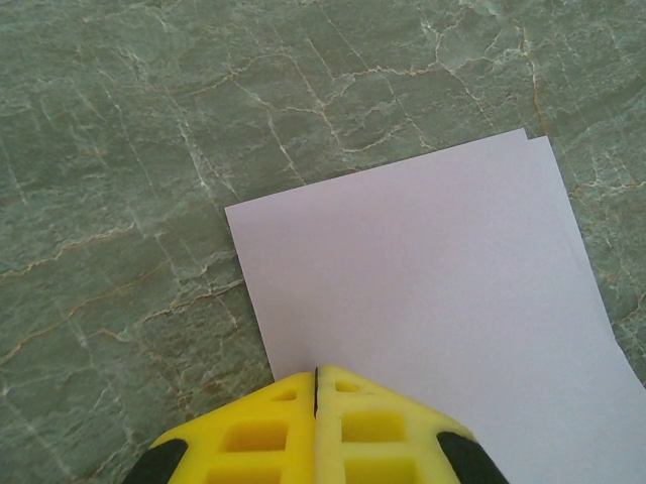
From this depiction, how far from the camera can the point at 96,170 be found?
9.0 cm

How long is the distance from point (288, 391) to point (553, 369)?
7.9cm

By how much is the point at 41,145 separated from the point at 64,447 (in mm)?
65

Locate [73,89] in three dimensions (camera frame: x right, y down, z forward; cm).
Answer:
(-5.6, -3.5, 9.1)

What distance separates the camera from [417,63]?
11.5 centimetres

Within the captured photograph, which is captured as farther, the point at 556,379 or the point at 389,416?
the point at 556,379

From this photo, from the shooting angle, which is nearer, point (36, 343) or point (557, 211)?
point (36, 343)

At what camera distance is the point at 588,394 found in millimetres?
113

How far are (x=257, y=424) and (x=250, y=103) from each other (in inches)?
2.93

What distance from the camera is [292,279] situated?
0.318 feet

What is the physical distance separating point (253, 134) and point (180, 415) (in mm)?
68

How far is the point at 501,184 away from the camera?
0.380ft

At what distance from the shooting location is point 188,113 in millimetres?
96

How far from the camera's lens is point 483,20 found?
0.123m

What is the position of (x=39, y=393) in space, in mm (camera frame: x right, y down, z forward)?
(-57, 31, 81)

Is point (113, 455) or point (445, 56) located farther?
point (445, 56)

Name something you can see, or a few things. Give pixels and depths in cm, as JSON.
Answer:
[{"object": "paper", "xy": [424, 272], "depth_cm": 10.5}]

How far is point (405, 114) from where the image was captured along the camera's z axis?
4.38 inches
